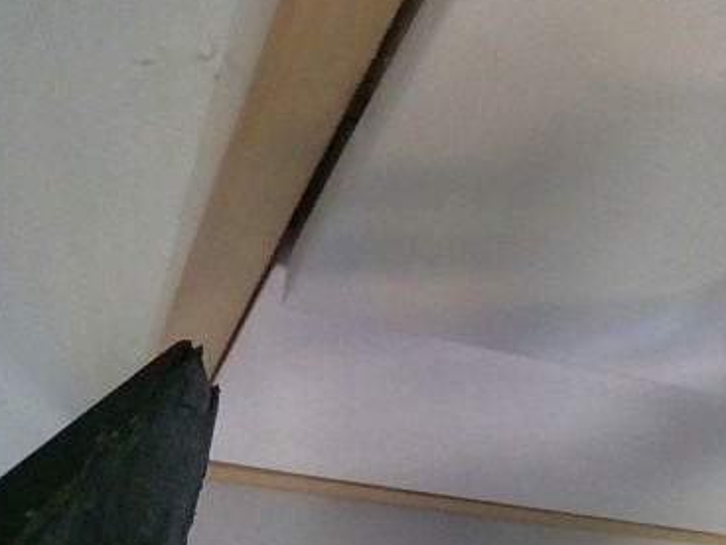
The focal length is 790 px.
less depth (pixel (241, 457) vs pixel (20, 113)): Pixel (241, 457)
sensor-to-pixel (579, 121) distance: 7.9 centimetres
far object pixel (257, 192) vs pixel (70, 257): Pixel (70, 257)
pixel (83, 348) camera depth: 23.4 centimetres
